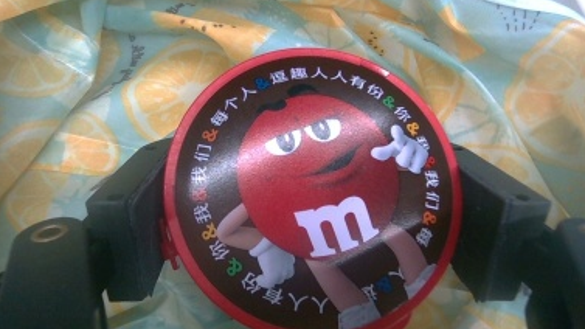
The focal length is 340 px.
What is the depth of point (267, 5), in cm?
14.0
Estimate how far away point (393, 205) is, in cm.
7.9
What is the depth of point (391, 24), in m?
0.142
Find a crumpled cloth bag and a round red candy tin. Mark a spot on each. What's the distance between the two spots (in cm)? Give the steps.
Crumpled cloth bag: pixel (103, 84), depth ~ 13.8 cm
Round red candy tin: pixel (311, 196), depth ~ 7.7 cm
Gap in the image plane ~ 8.9 cm
Depth gap = 13.8 - 7.7 = 6.1 cm
Total distance = sqrt(gap in the image plane**2 + depth gap**2) = sqrt(8.9**2 + 6.1**2) = 10.8 cm
